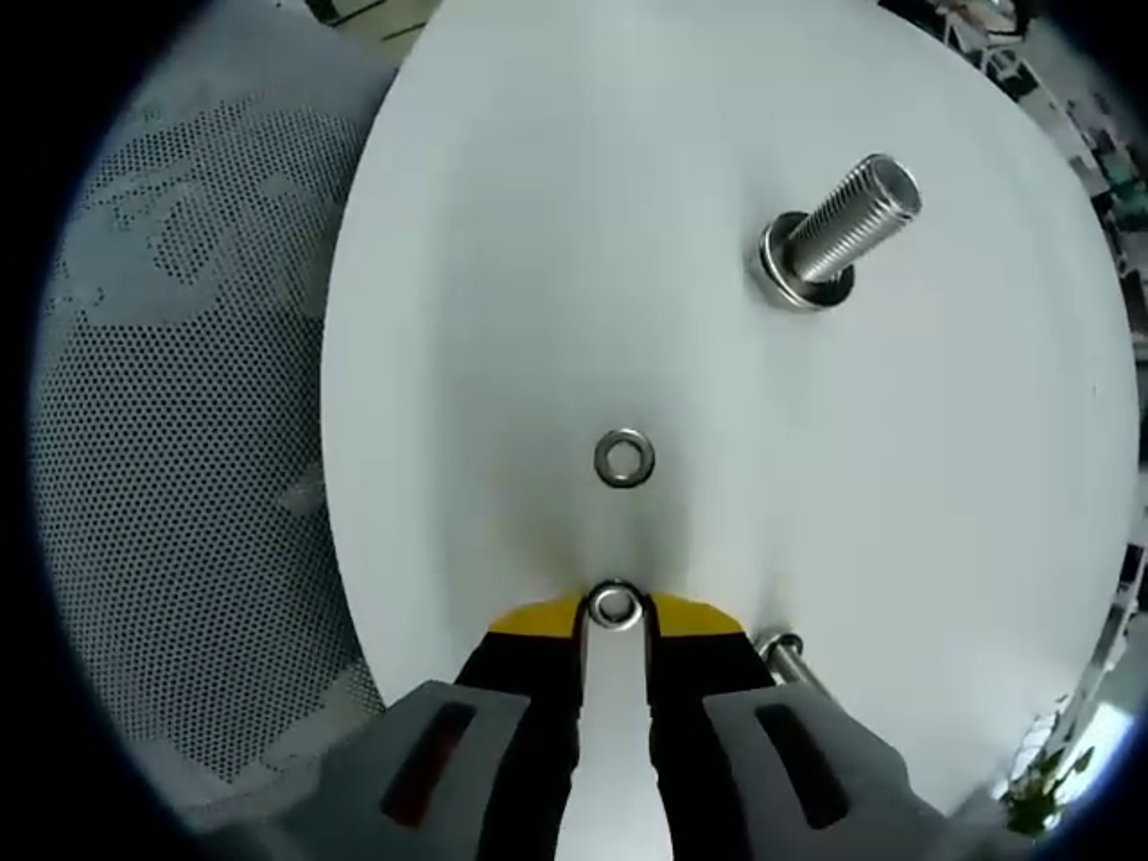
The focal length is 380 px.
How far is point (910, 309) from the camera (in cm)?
12.2
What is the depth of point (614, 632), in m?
0.12
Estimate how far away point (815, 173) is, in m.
0.12
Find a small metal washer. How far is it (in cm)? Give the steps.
Location: (619, 438)
Edges: (594, 459), (653, 459)
Span in pixels = 653 − 594 = 59 px
Actual span ≈ 1.9 cm
Depth = focal length × actual span ÷ span in pixels = 380 × 1.9 ÷ 59 = 12.2 cm
